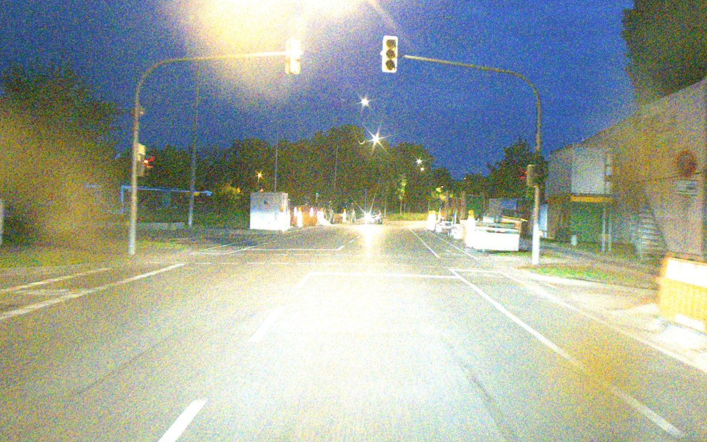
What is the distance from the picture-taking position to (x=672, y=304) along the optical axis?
404 inches

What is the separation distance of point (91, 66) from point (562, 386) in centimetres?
2859

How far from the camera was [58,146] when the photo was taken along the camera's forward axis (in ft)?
95.8

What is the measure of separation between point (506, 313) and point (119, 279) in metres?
8.48

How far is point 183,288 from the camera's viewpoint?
554 inches

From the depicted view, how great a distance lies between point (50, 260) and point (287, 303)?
9493 millimetres

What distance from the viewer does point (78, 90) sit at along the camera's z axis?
31140mm

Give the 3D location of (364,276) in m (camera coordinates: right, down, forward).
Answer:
(0.25, 1.13, 16.55)

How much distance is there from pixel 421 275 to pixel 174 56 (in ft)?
37.3

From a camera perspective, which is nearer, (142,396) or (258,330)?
(142,396)

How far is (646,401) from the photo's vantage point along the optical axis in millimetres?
6195

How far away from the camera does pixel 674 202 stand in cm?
2512

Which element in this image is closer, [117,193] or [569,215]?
[569,215]

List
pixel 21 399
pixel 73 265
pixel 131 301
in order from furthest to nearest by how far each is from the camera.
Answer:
pixel 73 265 > pixel 131 301 > pixel 21 399

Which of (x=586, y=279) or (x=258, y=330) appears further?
(x=586, y=279)

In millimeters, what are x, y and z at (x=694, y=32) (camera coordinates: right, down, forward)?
(14494, -7631, 31524)

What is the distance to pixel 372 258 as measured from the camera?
22071mm

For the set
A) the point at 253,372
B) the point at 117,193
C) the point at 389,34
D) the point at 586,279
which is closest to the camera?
the point at 253,372

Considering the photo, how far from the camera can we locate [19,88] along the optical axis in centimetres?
3064

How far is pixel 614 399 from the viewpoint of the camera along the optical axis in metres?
6.29

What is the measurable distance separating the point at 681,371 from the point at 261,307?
6.13 m

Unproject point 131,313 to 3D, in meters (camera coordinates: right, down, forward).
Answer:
(-3.07, 1.22, 10.80)

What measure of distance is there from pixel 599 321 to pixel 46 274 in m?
11.8
